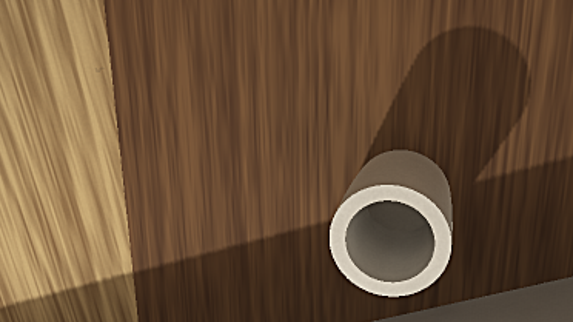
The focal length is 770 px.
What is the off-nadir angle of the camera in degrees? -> 23
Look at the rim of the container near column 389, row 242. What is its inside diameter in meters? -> 0.023
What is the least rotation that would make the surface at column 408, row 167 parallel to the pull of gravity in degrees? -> 3
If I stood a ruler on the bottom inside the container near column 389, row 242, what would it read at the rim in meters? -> 0.029
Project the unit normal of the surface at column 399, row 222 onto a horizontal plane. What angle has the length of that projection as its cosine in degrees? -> 89
